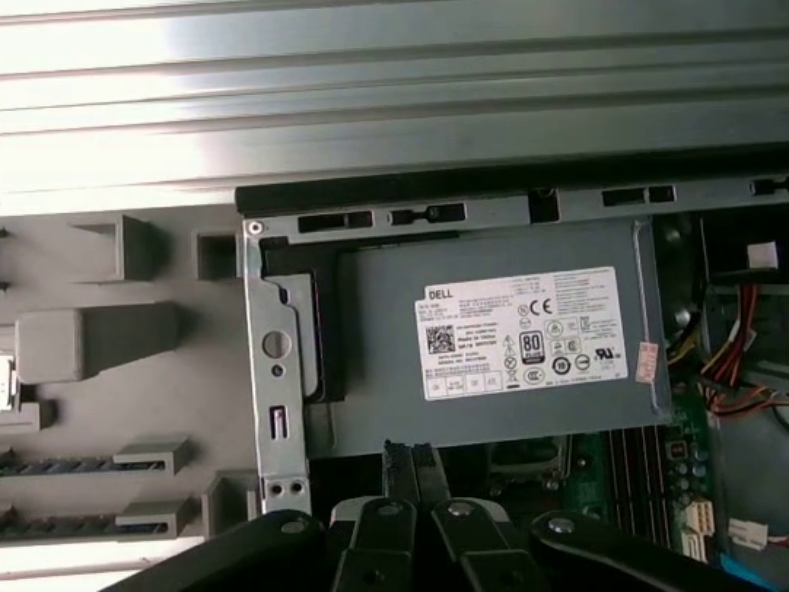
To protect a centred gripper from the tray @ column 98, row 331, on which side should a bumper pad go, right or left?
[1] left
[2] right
[1] left
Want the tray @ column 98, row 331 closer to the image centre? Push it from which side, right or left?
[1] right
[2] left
[2] left
